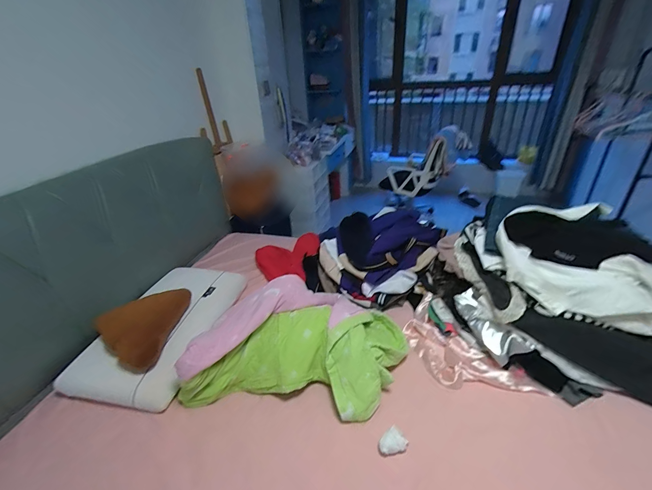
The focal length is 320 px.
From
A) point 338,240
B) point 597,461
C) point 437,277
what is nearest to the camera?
point 597,461

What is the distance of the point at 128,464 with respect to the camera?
92.1cm

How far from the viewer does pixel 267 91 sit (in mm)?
2300

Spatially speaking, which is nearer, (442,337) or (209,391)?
(209,391)

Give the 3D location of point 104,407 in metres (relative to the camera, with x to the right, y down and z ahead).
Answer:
(-0.733, 0.536, 1.050)

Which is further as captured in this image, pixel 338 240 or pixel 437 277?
pixel 338 240

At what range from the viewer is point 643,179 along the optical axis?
6.559ft

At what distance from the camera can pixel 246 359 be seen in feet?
3.44

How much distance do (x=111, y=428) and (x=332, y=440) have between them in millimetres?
698

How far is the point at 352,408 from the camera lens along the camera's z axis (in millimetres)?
944

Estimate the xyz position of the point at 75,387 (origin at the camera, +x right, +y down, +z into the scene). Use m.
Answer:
(-0.851, 0.485, 1.082)

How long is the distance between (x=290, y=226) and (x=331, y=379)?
1.54 m

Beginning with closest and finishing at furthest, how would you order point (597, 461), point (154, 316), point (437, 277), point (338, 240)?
point (597, 461) → point (154, 316) → point (437, 277) → point (338, 240)

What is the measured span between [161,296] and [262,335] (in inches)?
17.43

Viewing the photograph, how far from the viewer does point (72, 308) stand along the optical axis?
50.97 inches

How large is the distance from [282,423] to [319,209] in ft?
6.81

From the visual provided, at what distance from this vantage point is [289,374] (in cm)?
102.3

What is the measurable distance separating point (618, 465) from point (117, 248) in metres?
1.87

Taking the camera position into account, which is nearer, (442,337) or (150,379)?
(150,379)

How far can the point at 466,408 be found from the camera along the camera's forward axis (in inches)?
38.75

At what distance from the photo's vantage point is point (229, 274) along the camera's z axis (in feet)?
4.93

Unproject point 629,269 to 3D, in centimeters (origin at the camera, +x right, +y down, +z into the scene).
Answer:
(92.1, 7.4, 96.5)

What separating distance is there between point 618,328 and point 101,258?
1889mm
